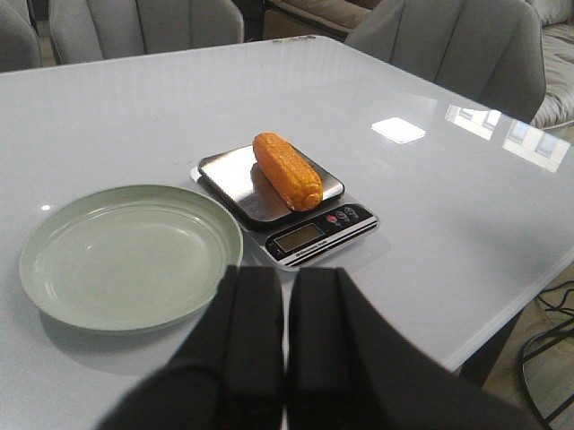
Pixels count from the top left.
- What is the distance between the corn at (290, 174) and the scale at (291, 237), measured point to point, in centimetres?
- The distance is about 6.7 cm.
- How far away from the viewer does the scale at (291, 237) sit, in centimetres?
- It's roughly 46.0 cm from the lens.
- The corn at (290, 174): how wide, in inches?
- I'd say 1.7 in.
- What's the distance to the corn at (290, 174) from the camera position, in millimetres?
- About 466 mm.
